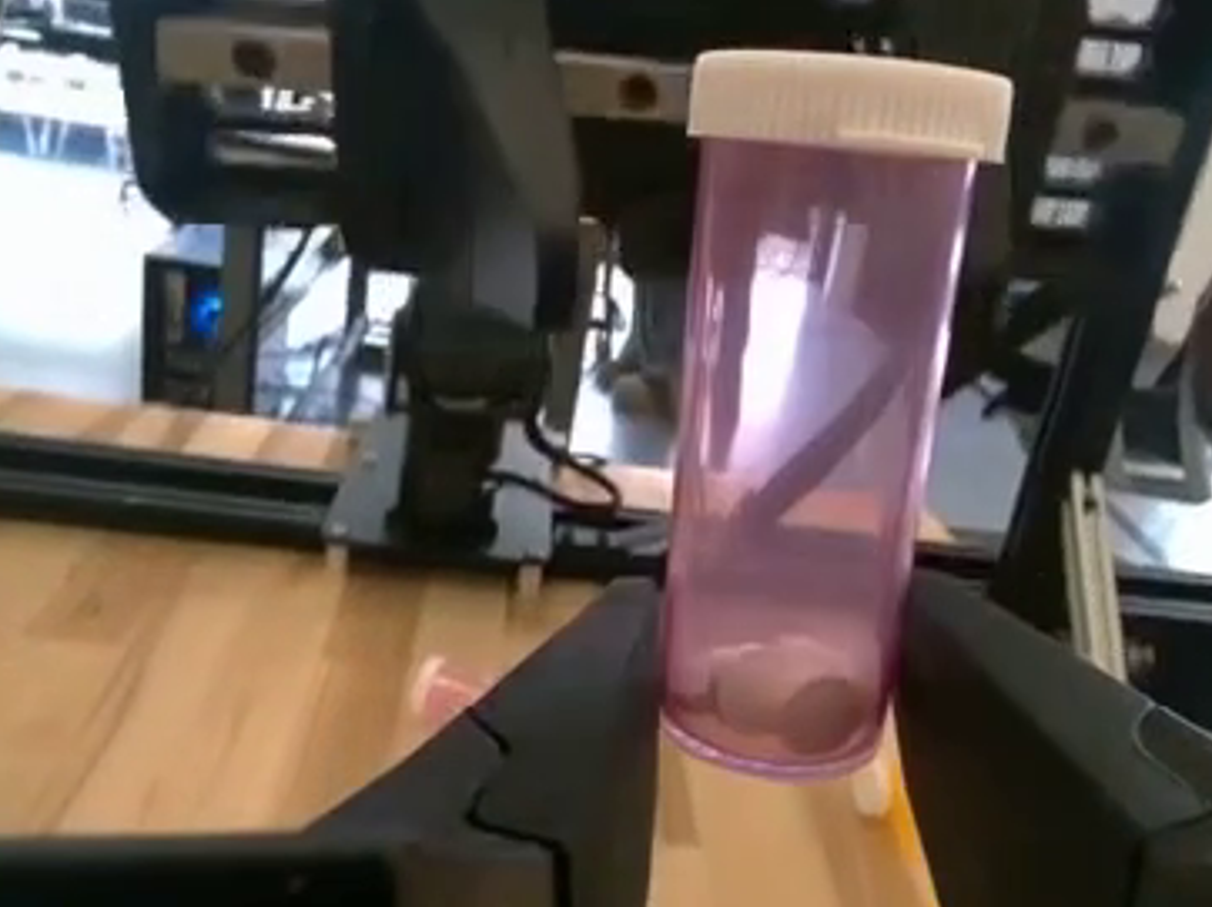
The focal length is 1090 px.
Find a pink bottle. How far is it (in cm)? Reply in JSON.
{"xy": [848, 138], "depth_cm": 8.5}
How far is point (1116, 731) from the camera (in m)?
0.070
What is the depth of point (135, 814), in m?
0.405
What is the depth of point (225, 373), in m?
1.900
